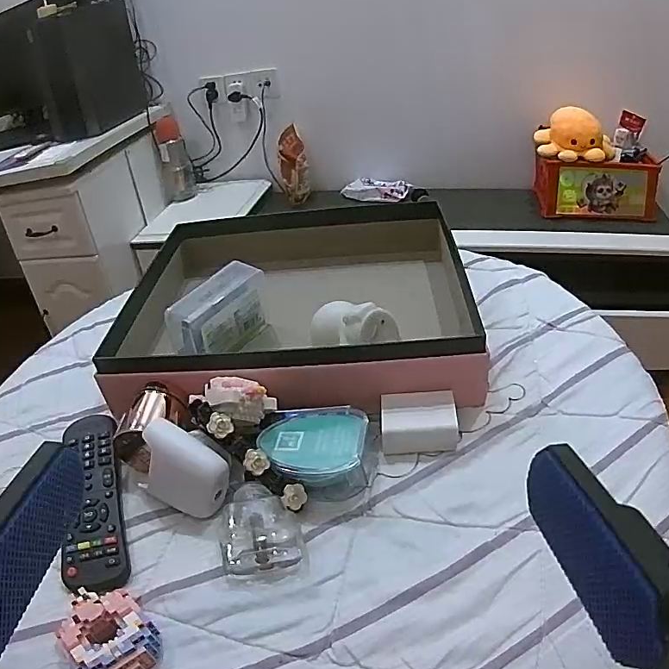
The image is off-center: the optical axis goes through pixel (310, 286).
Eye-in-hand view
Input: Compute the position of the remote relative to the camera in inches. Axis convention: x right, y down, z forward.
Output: (-4.9, 6.2, 10.8)
